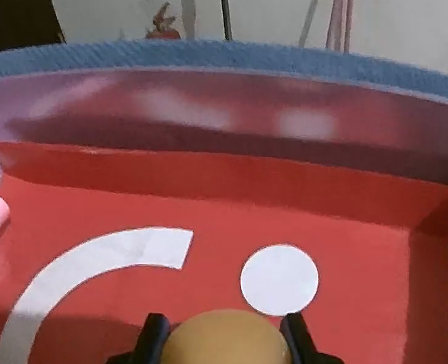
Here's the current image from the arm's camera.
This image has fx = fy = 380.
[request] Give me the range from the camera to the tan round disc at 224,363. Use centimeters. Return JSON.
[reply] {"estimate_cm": 9.6}
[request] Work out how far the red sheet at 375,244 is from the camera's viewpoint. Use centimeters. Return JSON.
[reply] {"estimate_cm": 15.4}
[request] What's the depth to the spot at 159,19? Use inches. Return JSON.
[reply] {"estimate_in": 50.3}
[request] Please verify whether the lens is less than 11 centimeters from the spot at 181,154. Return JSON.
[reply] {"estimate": false}
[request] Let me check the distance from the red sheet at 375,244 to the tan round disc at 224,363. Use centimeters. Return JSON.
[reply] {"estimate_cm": 9.2}
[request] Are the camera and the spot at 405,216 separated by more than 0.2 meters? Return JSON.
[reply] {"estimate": false}
